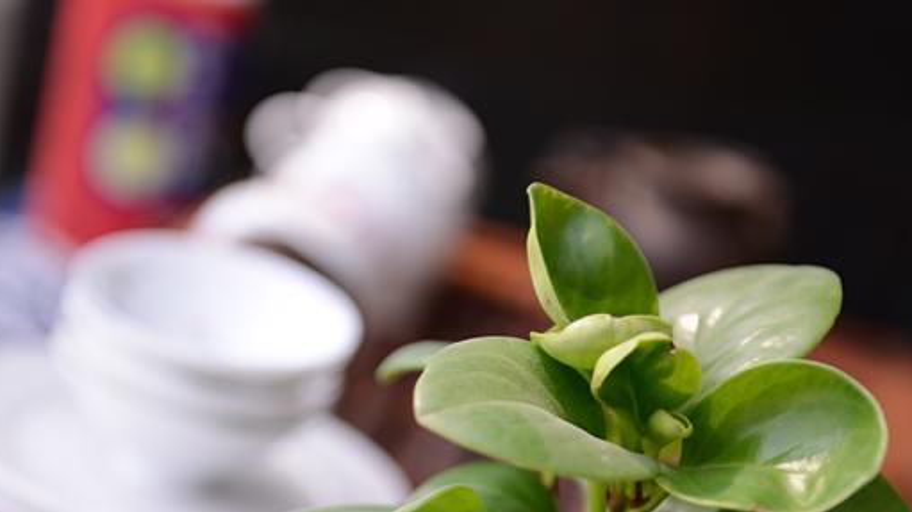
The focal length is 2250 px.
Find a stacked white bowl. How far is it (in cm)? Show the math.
Position in the image: (197, 352)
Opposite edges: (50, 341), (350, 355)
Span in pixels = √((350 - 50)² + (355 - 341)²) = 300 px
Physical span ≈ 9.2 cm
Distance from the camera = focal length · physical span / span in pixels = 2250 · 9.2 / 300 = 69.0 cm
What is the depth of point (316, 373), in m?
0.674
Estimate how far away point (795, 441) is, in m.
0.472
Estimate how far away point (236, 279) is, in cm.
75.0
